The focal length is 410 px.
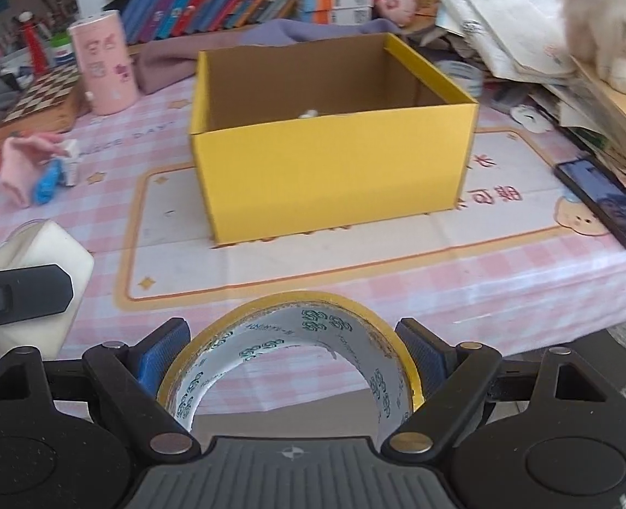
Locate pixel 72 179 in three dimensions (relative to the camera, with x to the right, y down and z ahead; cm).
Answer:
(-29.8, -9.0, 43.8)

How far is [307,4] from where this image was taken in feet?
2.23

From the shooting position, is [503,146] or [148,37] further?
[148,37]

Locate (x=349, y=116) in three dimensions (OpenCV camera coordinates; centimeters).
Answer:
(2.8, -10.4, 29.5)

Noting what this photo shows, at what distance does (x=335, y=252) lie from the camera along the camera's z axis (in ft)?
1.19

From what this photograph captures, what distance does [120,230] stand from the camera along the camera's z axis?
1.271ft

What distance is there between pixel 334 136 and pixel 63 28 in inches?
33.90

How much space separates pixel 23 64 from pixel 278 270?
0.89 m

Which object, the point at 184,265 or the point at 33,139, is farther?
the point at 33,139

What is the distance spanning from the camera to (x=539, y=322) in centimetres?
40.2

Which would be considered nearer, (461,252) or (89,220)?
(461,252)

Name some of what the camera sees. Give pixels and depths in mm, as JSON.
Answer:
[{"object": "yellow cardboard box", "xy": [331, 148], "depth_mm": 314}, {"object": "white mat", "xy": [173, 247], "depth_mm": 370}, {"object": "phone", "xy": [607, 206], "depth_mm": 385}]

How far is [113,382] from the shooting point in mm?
73

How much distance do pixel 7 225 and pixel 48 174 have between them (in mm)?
84

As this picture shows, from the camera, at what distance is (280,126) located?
0.954ft

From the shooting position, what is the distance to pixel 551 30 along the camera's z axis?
0.56 m

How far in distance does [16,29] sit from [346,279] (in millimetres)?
984

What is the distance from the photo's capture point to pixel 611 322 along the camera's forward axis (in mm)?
462
